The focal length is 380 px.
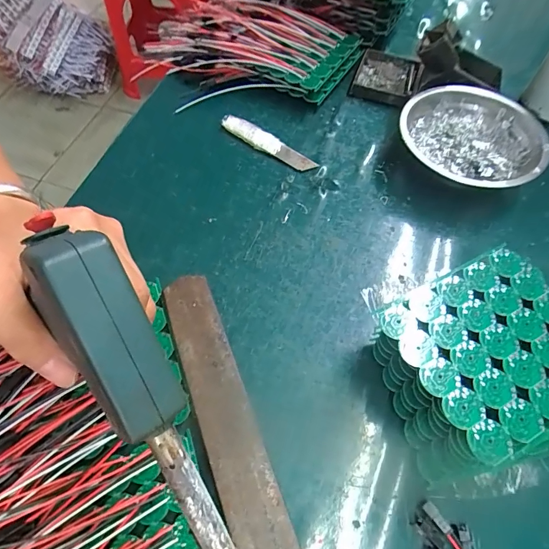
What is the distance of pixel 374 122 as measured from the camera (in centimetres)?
39.8

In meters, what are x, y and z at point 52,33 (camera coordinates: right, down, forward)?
(-0.863, -0.936, 1.470)

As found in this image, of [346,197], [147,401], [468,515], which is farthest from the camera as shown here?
[346,197]

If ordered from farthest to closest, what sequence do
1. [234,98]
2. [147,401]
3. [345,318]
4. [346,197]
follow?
[234,98], [346,197], [345,318], [147,401]

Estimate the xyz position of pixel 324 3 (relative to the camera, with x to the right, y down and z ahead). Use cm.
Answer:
(5.8, -31.3, 44.0)

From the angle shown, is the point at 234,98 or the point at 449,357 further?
the point at 234,98

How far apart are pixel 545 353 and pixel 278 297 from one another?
174mm

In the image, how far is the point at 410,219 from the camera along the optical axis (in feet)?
1.117

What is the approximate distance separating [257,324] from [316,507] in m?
0.124

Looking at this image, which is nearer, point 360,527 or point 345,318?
point 360,527

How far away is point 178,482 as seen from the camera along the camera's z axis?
6.29 inches

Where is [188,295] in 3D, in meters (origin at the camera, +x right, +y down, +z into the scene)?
(-0.063, 0.015, 0.283)

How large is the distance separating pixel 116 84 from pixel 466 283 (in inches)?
68.89

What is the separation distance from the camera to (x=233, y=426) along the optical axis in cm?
24.1

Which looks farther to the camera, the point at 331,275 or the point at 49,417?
the point at 331,275

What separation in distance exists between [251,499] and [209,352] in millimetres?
92

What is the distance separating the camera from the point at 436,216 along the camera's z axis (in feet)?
1.117

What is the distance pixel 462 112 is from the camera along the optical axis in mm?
377

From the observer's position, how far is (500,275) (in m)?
0.241

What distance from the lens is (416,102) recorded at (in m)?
0.360

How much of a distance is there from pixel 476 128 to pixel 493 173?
65mm

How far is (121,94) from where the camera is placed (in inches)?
62.53

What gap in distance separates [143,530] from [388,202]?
1.004 ft
